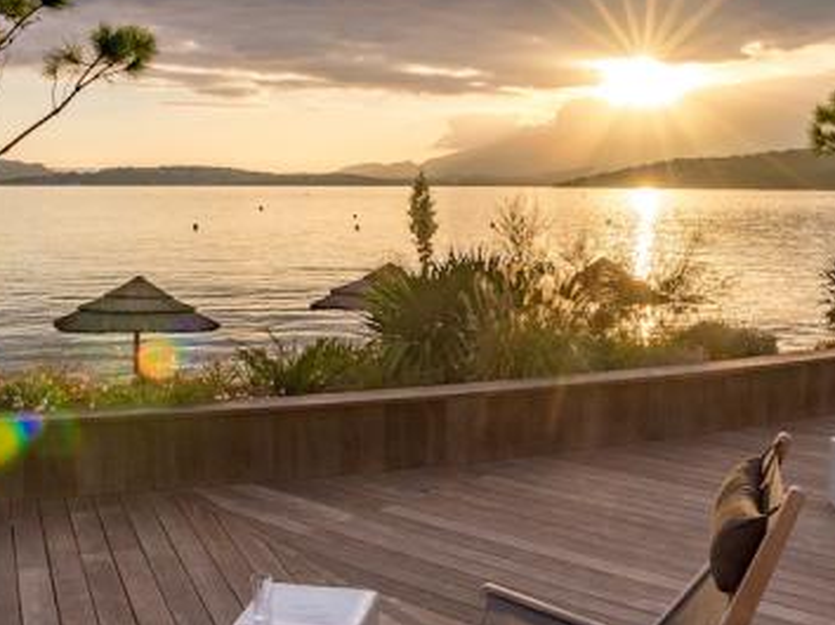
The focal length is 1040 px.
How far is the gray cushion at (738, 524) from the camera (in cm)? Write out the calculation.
Edge pixels: (751, 458), (731, 595)
Real span ≈ 33.6 cm
Span in pixels = sqrt((751 - 731)^2 + (595 - 458)^2) = 138 px
Distance from the camera = focal length * real span / span in pixels = 1040 * 33.6 / 138 = 253.2 cm
